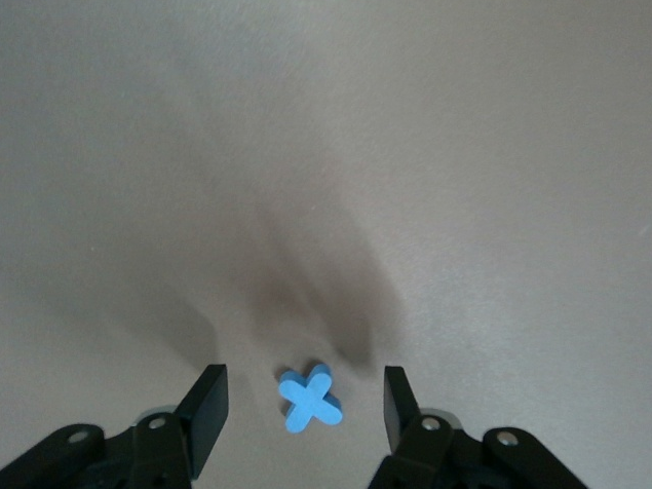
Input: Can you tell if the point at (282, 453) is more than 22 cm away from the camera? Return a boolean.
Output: false
